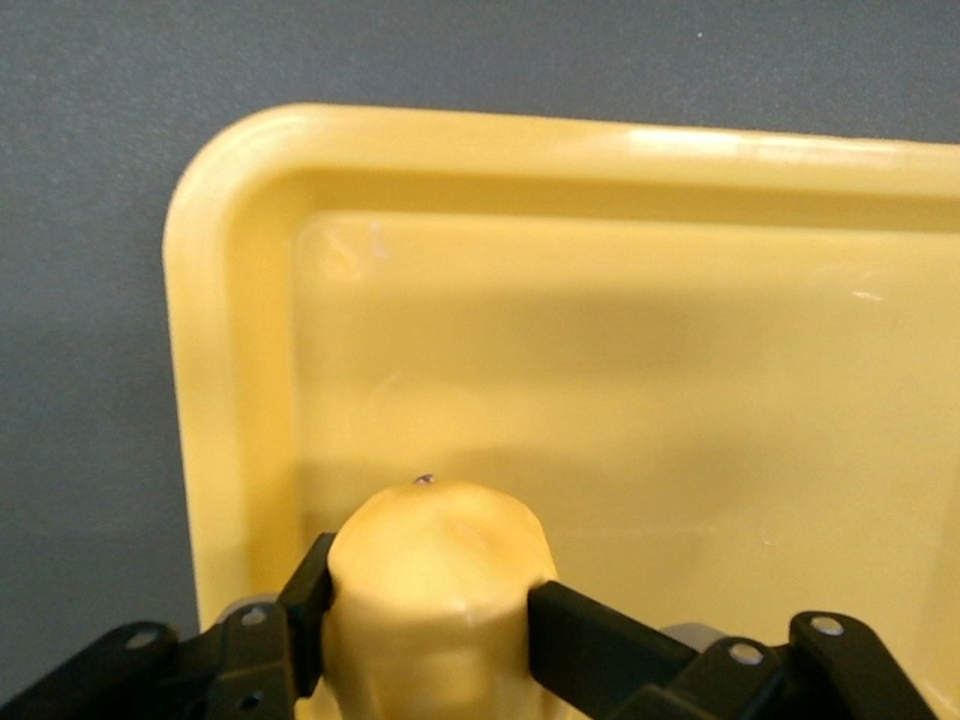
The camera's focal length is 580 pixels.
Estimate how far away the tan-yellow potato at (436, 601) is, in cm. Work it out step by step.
Real size ≈ 4.3 cm
Edge pixels: (332, 601), (525, 601)
Apparent size = 525 − 332 = 193 px
Distance = focal length × real size ÷ apparent size = 580 × 4.3 ÷ 193 = 12.9 cm
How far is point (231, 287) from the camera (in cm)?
14.5
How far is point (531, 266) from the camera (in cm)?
18.0
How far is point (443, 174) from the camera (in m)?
0.149
